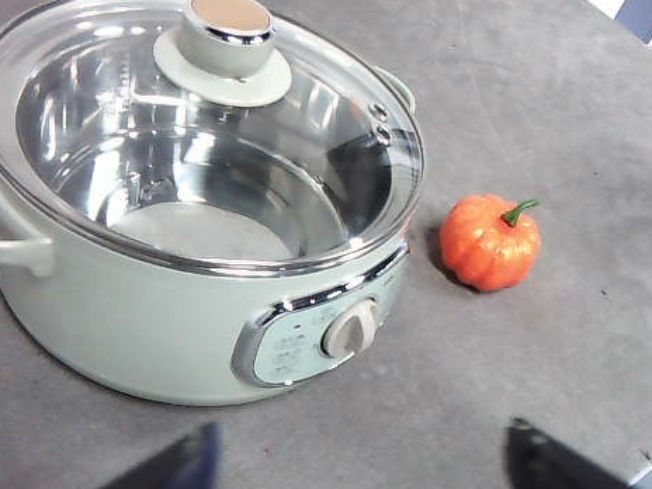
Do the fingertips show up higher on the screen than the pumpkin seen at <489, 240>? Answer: No.
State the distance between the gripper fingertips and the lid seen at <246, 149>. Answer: Estimated at 36.7 centimetres.
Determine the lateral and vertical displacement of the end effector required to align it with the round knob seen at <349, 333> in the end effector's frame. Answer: The gripper should go 0.8 centimetres to the left and 6.0 centimetres down.
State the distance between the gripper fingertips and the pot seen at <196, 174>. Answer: Estimated at 38.3 centimetres.
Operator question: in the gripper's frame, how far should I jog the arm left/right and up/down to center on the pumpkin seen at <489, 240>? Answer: The in-plane displacement from the gripper axis to the pumpkin seen at <489, 240> amounts to 9.8 centimetres to the right and 5.0 centimetres down.
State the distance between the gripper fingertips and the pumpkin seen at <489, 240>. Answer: Estimated at 38.7 centimetres.
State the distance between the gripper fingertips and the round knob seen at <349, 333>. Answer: Estimated at 21.4 centimetres.
